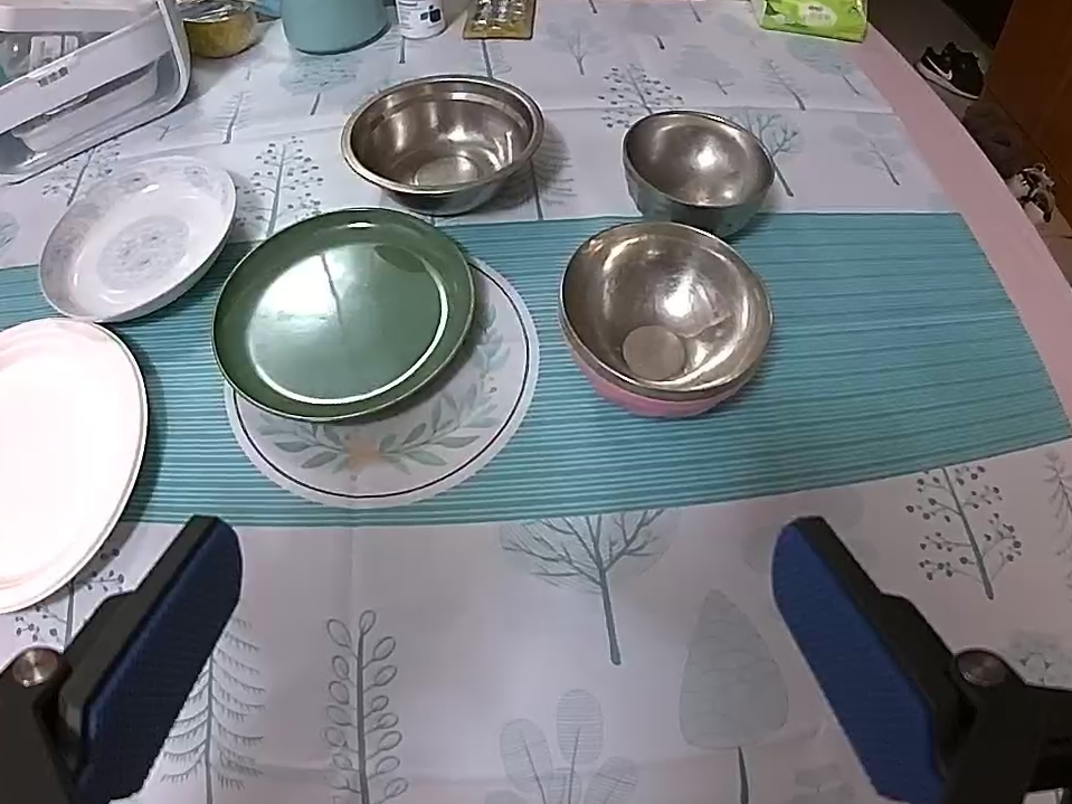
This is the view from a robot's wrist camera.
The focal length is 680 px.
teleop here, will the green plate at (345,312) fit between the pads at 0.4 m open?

Yes.

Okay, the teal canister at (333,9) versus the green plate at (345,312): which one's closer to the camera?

The green plate.

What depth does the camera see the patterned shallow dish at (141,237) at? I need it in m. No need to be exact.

Approx. 0.50 m.

